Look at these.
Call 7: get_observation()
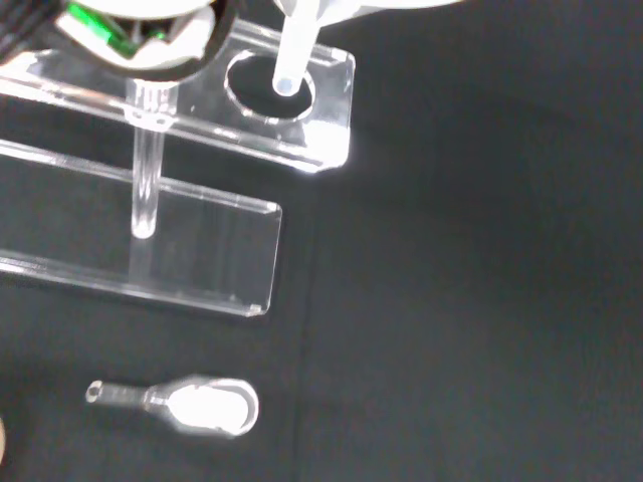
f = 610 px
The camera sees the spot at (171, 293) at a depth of 44 centimetres.
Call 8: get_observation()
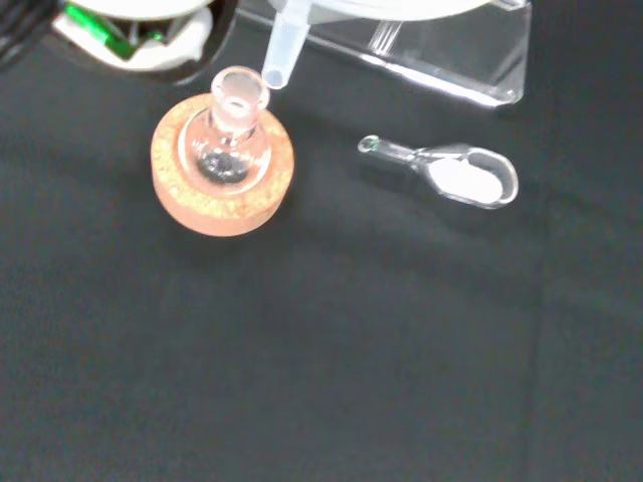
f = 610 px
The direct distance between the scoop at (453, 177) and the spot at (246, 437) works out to 21 centimetres.
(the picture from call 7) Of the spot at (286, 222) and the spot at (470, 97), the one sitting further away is the spot at (470, 97).
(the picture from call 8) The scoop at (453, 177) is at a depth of 40 centimetres.
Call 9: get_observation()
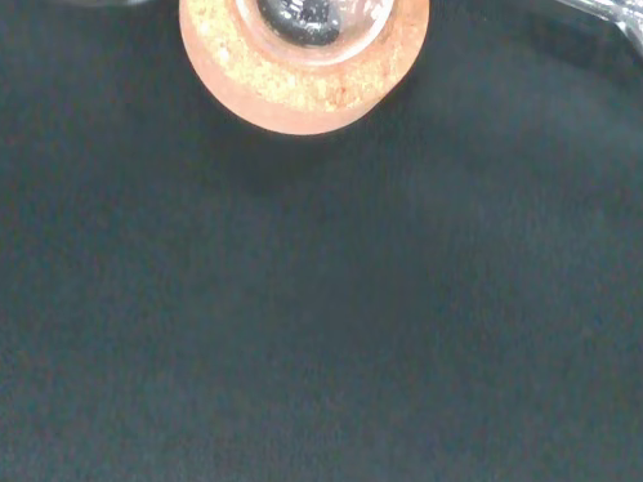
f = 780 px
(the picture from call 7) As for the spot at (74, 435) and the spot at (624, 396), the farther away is the spot at (624, 396).
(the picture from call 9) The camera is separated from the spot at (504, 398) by 28 centimetres.
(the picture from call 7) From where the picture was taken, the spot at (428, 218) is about 54 centimetres away.
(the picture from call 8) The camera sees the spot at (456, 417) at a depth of 36 centimetres.
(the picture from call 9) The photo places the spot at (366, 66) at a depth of 25 centimetres.
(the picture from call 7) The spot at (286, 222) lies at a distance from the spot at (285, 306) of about 7 centimetres.
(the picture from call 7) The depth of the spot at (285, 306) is 46 centimetres.
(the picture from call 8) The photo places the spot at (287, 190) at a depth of 38 centimetres.
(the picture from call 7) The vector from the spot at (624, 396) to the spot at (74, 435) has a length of 43 centimetres.
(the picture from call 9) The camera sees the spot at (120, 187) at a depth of 26 centimetres.
